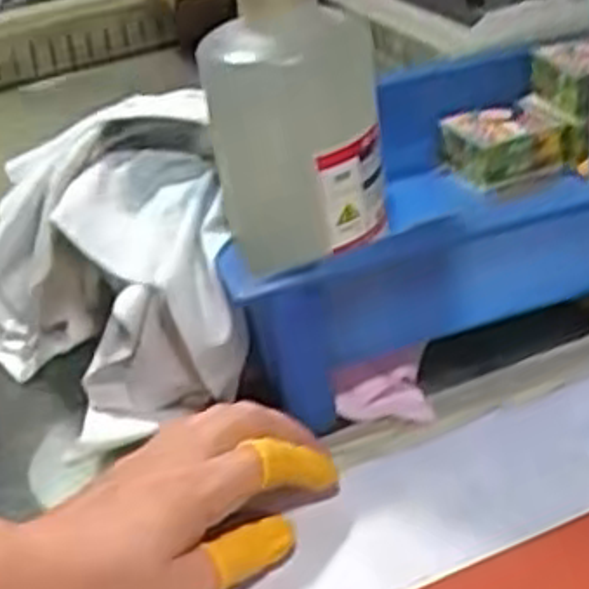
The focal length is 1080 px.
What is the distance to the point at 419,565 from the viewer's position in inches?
17.07

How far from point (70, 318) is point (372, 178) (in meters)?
0.216

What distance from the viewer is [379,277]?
1.547ft

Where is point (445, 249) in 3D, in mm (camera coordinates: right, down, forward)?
(66, -19, 478)

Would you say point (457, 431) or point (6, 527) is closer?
point (6, 527)

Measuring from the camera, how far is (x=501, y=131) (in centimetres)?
63.8

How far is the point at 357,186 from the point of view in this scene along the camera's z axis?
1.518 feet

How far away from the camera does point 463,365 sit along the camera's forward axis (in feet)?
1.744

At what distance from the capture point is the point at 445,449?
48.2 centimetres

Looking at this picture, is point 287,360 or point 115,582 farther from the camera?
point 287,360

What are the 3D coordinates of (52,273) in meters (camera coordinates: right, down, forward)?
(-0.125, -0.010, 0.569)

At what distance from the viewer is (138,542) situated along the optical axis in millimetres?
399

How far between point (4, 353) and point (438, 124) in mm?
290

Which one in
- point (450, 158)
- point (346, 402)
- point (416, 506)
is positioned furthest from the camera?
point (450, 158)

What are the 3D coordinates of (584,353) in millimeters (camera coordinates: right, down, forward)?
(143, 29, 534)

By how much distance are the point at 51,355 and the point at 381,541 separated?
0.810 feet

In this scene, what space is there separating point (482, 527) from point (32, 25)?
0.754 metres

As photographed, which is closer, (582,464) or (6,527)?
(6,527)

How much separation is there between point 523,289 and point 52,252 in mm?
233

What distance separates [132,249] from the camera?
0.538m

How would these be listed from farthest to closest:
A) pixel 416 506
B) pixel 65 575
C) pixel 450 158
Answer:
1. pixel 450 158
2. pixel 416 506
3. pixel 65 575

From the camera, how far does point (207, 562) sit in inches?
16.05

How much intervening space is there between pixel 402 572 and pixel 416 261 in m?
0.135
